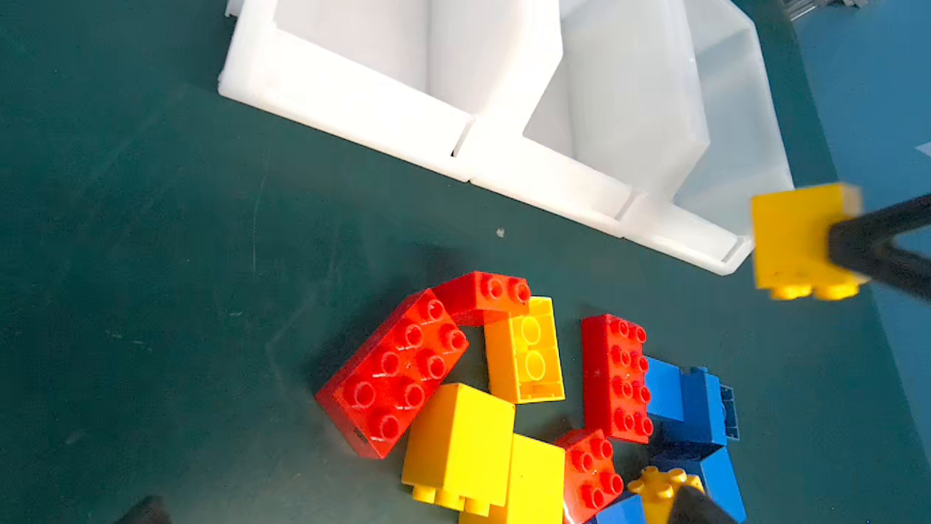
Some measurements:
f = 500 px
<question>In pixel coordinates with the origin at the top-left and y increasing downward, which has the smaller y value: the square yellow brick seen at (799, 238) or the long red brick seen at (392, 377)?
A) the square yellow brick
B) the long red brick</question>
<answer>A</answer>
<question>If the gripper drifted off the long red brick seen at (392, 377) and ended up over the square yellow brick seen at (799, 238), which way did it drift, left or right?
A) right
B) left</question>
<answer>A</answer>
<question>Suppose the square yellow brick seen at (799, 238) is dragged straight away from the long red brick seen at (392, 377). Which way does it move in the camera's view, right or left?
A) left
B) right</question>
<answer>B</answer>
